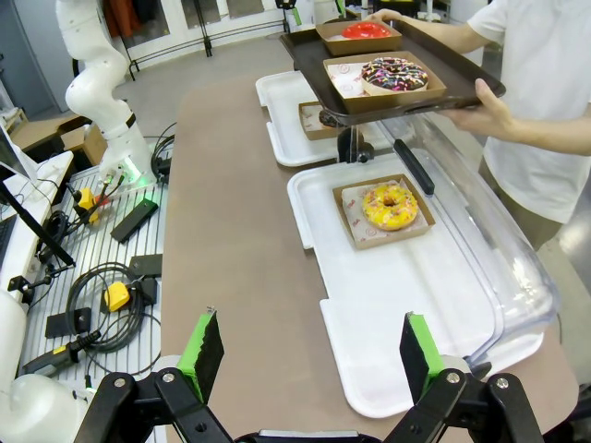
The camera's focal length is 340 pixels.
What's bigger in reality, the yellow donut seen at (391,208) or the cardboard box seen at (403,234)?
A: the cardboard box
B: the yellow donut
A
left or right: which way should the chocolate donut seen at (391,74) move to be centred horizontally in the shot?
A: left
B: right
A
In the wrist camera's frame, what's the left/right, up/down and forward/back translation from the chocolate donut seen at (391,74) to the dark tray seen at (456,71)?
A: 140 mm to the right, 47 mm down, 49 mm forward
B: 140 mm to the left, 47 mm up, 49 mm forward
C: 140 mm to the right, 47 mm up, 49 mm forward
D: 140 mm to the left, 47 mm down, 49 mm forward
C
